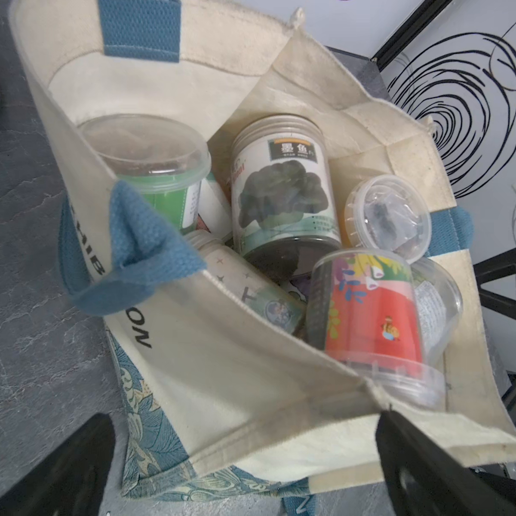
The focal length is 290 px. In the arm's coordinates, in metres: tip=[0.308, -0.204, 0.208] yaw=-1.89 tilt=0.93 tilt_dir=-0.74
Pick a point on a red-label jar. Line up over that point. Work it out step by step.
Red-label jar: at (370, 312)
Going straight down, the gripper lands at: (156, 400)
Error right in the image ≈ 0.064 m
Error up in the image ≈ 0.039 m
Image right, in the arm's axes = (cos(yaw), sin(yaw)) = (cos(-1.89), sin(-1.89)) = (-0.314, -0.949)
Image up, in the arm's axes = (-sin(yaw), cos(yaw)) = (0.949, -0.314)
Move = error right × image right + error up × image up = 0.064 × (-0.314, -0.949) + 0.039 × (0.949, -0.314) = (0.017, -0.073) m
New position = tip + move = (0.308, -0.204) + (0.017, -0.073) = (0.325, -0.277) m
Distance to move = √(0.017² + (-0.073)²) = 0.075 m
Already lined up (within 0.02 m)? 0.075 ≥ 0.02, so no
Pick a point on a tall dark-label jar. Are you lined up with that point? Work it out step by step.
Tall dark-label jar: at (280, 192)
Going straight down, the gripper lands at: (156, 400)
Error right in the image ≈ 0.058 m
Error up in the image ≈ 0.130 m
Image right, in the arm's axes = (cos(yaw), sin(yaw)) = (cos(-1.89), sin(-1.89)) = (-0.314, -0.949)
Image up, in the arm's axes = (-sin(yaw), cos(yaw)) = (0.949, -0.314)
Move = error right × image right + error up × image up = 0.058 × (-0.314, -0.949) + 0.130 × (0.949, -0.314) = (0.105, -0.096) m
New position = tip + move = (0.308, -0.204) + (0.105, -0.096) = (0.413, -0.300) m
Distance to move = √(0.105² + (-0.096)²) = 0.142 m
Lined up (within 0.02 m)? 0.142 ≥ 0.02, so no
